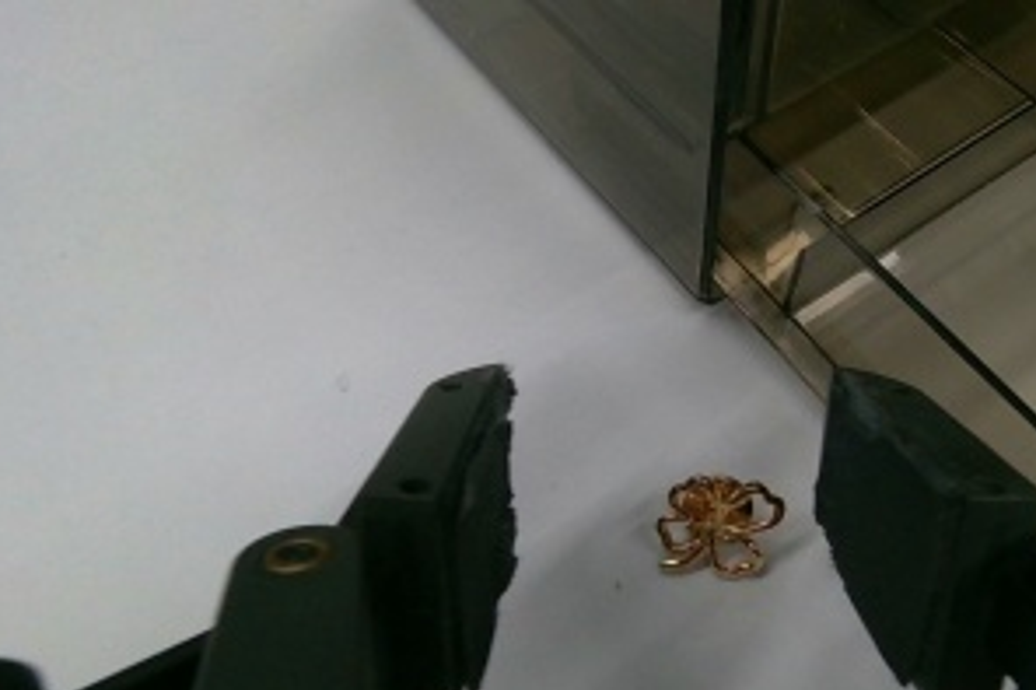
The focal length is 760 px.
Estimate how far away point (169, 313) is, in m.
0.15
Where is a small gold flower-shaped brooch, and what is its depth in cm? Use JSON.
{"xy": [719, 523], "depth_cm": 11.5}
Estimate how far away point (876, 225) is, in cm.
14.4
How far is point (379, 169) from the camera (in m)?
0.16
